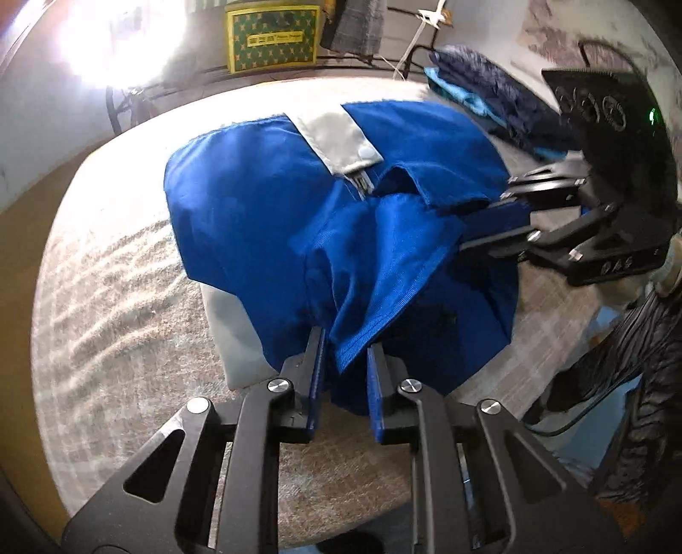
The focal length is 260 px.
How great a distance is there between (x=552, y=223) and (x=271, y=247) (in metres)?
0.378

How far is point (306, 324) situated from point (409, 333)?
0.061 meters

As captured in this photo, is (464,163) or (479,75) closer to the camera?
(464,163)

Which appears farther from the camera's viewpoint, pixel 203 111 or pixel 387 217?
pixel 203 111

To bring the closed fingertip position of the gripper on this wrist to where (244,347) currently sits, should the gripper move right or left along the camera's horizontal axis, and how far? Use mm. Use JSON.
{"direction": "left", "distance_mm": 62}

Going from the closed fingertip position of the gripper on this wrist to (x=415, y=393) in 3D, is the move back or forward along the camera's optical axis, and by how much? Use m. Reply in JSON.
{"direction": "back", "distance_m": 0.057}

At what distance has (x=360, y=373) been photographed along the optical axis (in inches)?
4.69

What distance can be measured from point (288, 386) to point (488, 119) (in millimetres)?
561

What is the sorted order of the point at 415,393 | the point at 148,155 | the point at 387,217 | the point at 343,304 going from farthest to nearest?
the point at 148,155 → the point at 387,217 → the point at 343,304 → the point at 415,393

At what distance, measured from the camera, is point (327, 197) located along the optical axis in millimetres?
169

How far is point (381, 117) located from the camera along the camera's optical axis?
21.3 centimetres

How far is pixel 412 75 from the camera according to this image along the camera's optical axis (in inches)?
39.87

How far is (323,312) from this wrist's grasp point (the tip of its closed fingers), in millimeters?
17

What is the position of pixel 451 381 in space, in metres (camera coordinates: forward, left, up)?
(0.150, -0.070, -0.071)

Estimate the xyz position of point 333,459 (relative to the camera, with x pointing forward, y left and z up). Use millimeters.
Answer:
(135, 6, -118)

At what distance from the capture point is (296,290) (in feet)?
0.442

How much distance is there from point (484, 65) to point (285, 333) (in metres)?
0.644

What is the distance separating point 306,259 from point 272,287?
0.024 m

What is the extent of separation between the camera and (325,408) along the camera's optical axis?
15.3 cm

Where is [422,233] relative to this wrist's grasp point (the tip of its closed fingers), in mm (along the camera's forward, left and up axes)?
(2, -41, 54)

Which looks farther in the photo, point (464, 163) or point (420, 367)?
point (464, 163)

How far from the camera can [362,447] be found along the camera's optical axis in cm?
14.0

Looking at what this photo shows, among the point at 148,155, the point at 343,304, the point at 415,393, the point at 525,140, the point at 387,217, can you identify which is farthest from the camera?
the point at 525,140

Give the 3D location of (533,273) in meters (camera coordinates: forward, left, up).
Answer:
(0.233, -0.206, -0.003)

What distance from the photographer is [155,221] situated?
0.223 metres

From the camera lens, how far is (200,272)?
5.32 inches

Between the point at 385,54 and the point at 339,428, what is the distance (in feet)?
5.806
